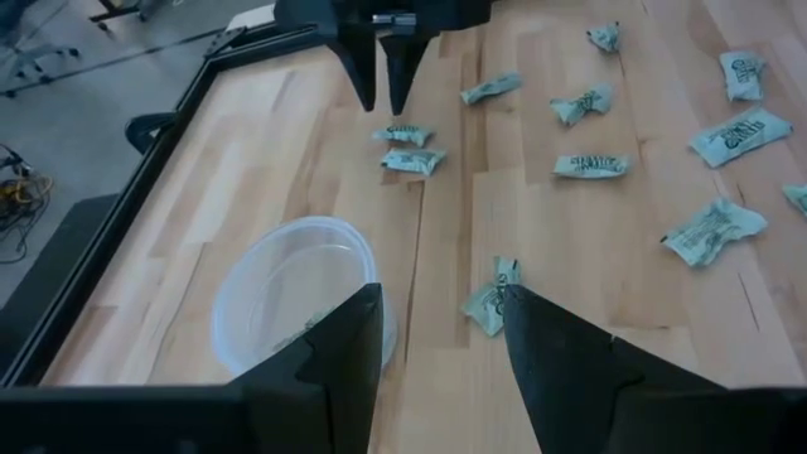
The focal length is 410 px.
Scanning the image from right to left, is the translucent whitish cup passed before the green sachet at (724,222)?
Answer: no
A sideways reach starts at the green sachet at (724,222) and ends at the translucent whitish cup. Which image direction is that, right or left?
Answer: left
